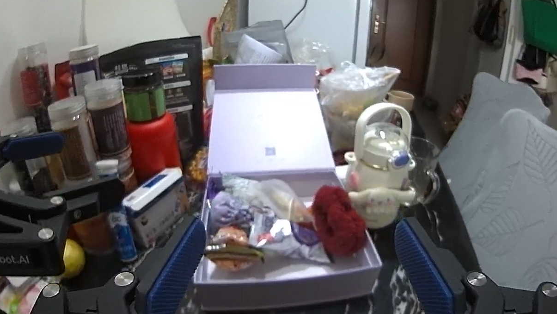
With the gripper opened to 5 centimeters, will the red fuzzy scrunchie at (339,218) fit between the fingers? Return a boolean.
false

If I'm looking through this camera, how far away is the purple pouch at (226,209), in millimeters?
378 millimeters

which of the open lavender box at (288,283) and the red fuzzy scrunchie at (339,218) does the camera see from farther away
the red fuzzy scrunchie

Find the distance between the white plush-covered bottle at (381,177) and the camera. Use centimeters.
39.3 centimeters

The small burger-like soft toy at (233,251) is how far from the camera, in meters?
0.334 meters

